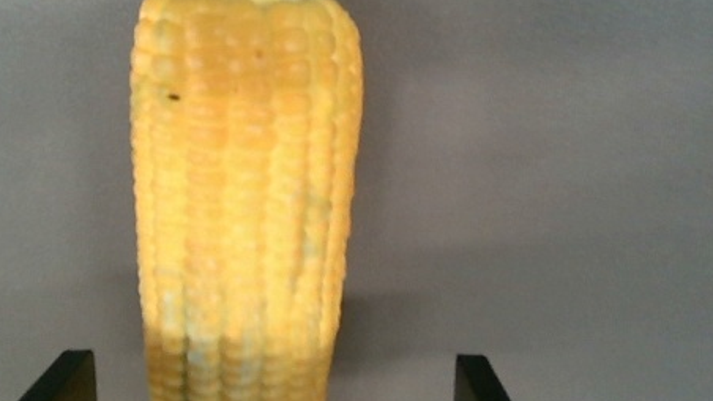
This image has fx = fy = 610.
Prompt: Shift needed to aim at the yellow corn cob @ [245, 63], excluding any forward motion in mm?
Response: Slide 3 millimetres to the left and 80 millimetres up.

